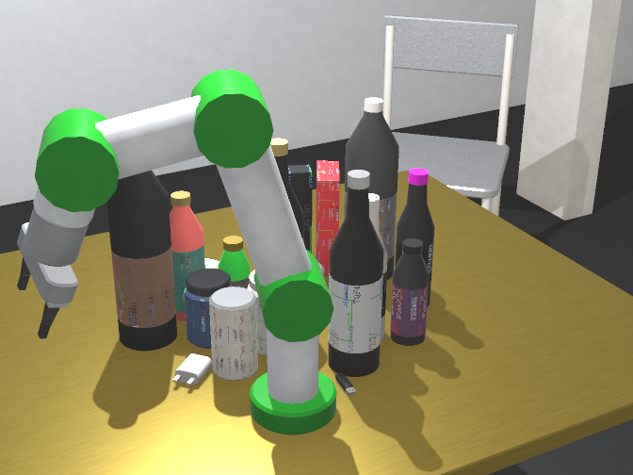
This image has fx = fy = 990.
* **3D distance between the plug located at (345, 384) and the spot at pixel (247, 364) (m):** 0.14
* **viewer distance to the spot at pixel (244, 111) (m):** 1.10
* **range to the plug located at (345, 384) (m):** 1.39
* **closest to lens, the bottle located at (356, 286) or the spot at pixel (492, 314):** bottle located at (356, 286)
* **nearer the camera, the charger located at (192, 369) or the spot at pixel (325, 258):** charger located at (192, 369)
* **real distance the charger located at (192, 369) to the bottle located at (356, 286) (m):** 0.26
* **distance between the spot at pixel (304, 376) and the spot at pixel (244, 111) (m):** 0.38
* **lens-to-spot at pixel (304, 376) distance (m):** 1.29
